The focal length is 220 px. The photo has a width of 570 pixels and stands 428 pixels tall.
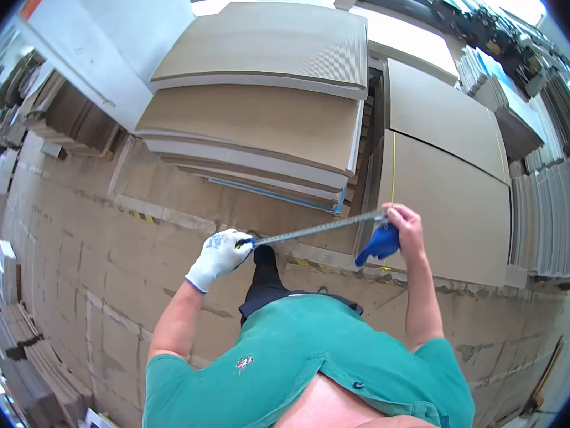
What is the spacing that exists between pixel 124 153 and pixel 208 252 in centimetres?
174.0

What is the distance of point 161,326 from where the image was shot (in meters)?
0.327

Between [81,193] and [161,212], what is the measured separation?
101.7cm

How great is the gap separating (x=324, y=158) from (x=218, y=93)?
1.465ft

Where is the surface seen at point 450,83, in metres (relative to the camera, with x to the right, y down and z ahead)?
(1.226, -0.977, 1.063)

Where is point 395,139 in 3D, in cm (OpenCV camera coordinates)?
(54.0, -36.5, 93.5)

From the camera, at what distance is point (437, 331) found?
12.65 inches

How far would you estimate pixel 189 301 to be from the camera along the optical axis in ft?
1.187

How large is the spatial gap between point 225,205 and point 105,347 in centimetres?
157.8

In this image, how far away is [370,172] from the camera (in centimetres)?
126.8

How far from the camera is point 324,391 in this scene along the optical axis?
0.166m

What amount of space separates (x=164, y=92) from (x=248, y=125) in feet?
1.520

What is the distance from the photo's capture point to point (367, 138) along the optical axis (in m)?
1.364

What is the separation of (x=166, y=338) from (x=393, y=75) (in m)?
1.529

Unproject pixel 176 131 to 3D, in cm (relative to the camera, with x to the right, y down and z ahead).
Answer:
(-41.4, -31.7, 72.8)

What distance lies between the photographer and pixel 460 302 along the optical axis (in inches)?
46.95

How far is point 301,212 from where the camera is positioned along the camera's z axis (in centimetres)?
138.5

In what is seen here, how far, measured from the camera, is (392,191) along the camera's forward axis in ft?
2.995
